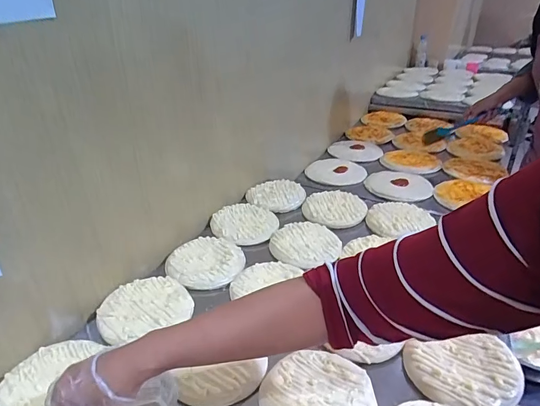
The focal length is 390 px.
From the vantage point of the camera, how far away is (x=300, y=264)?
0.742 metres

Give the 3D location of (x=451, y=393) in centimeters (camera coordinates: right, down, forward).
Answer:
(23.4, 24.5, 50.2)

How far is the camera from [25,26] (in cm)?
48.0

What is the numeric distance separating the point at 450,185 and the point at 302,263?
0.678 meters

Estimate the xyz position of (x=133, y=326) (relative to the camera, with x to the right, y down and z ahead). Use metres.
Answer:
(-0.210, 0.190, 0.596)

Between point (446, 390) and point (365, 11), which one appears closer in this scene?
point (446, 390)

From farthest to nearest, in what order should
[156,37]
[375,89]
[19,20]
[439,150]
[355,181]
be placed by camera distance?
[375,89] > [439,150] > [355,181] > [156,37] > [19,20]

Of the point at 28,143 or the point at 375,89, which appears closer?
the point at 28,143

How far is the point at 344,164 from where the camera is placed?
1.341 metres

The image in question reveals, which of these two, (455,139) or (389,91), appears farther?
(389,91)

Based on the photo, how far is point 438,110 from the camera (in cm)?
184.6

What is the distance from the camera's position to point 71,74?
56.5cm

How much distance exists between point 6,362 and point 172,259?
11.65 inches

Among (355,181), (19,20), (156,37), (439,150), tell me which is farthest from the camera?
(439,150)

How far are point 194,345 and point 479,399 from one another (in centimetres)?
37.4

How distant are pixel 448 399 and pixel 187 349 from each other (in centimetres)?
34.8

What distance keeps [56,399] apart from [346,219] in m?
0.653

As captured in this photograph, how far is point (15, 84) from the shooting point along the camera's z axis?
0.469 metres

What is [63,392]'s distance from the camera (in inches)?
14.73

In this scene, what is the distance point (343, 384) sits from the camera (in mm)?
520

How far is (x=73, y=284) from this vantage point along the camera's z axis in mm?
607

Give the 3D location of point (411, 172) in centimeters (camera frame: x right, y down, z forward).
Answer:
(47.5, -10.2, 130.2)

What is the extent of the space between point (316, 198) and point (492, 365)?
51.1 centimetres
